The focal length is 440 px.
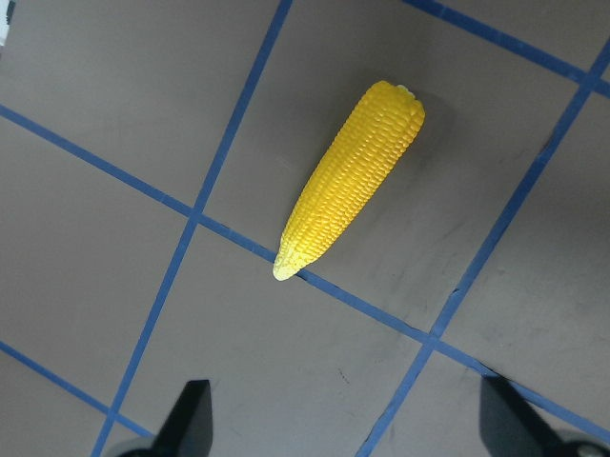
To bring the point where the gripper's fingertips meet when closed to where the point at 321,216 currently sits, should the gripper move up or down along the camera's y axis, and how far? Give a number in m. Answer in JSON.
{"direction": "up", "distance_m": 0.067}

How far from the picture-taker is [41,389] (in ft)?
1.56

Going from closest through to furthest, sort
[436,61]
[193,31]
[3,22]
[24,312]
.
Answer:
[436,61], [193,31], [3,22], [24,312]

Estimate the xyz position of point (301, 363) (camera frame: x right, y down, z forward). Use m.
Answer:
(-0.007, 0.126, 0.411)

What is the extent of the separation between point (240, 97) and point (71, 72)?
6.53 inches

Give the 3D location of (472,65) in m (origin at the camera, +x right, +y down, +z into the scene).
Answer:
(0.126, -0.126, 0.339)

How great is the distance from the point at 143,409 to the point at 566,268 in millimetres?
420

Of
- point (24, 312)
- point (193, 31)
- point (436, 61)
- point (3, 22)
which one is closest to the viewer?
point (436, 61)

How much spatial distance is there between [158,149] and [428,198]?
9.56 inches

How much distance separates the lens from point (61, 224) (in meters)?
0.43

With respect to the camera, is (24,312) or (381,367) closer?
(381,367)

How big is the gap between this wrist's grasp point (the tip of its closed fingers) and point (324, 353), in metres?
0.25

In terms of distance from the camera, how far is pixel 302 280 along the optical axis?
397mm

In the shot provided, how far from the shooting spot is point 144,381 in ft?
1.47

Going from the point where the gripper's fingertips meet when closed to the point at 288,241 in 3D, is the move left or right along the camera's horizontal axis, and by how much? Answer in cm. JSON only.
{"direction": "left", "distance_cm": 2.9}

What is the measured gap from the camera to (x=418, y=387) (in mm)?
393

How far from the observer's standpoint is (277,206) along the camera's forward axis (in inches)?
15.34

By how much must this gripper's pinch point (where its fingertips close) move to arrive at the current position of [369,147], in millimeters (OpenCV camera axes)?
(32, -117, 161)

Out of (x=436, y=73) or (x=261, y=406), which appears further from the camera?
(x=261, y=406)

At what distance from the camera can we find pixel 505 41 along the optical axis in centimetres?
33.2

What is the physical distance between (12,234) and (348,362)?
14.19 inches

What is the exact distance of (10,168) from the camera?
0.44 metres

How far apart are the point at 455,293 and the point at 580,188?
0.13 meters

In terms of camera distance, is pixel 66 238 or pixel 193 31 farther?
pixel 66 238

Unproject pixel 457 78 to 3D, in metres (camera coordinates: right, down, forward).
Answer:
(0.116, -0.116, 0.343)

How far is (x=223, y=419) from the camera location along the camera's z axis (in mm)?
438

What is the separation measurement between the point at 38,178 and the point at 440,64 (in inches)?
15.23
